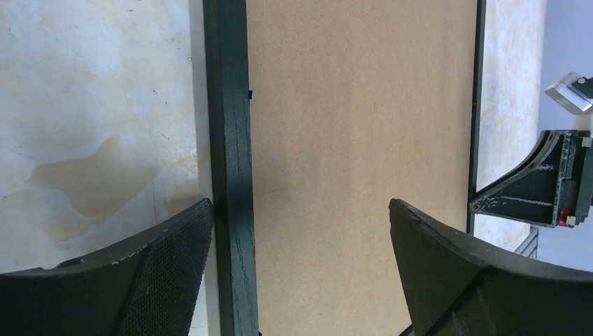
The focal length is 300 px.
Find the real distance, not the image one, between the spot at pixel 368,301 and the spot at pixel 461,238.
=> 18.9 centimetres
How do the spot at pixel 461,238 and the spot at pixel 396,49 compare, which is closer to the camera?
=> the spot at pixel 461,238
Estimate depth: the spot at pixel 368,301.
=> 25.8 centimetres
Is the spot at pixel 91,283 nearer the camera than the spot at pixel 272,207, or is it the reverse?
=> the spot at pixel 91,283
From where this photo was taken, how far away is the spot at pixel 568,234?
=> 67.3 centimetres
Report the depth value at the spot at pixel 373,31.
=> 22.8 centimetres
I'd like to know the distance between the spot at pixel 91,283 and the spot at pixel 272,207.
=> 11.9 centimetres
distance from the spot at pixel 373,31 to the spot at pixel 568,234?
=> 75.0 centimetres
